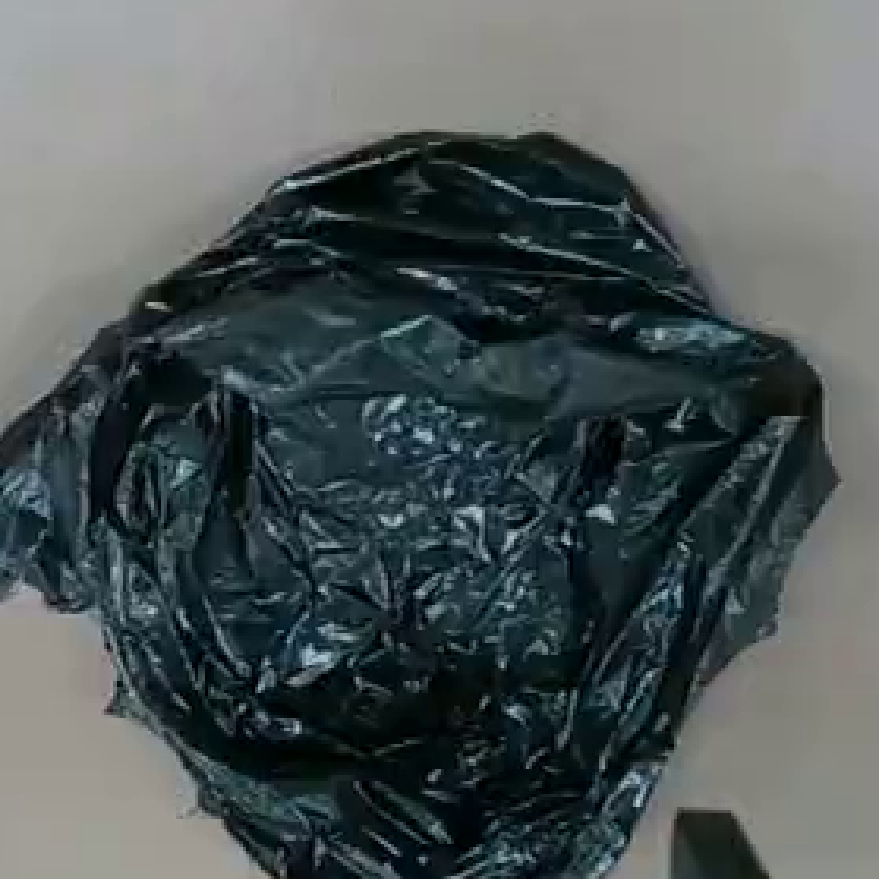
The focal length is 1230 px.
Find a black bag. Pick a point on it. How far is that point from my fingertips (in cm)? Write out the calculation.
Where the fingertips would meet: at (319, 830), depth ≈ 15.6 cm
Black bag: at (423, 493), depth ≈ 59.7 cm
Forward = object depth − fingertip depth = 59.7 − 15.6 = 44.1 cm
Right of the fingertips ≈ 2.8 cm
Down from the fingertips ≈ -2.2 cm
Total distance = √(forward² + right² + down²) = √(44.1² + 2.8² + (-2.2)²) = 44.2 cm
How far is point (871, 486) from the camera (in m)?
0.60
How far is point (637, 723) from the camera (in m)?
0.60
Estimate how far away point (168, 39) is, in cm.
55.0
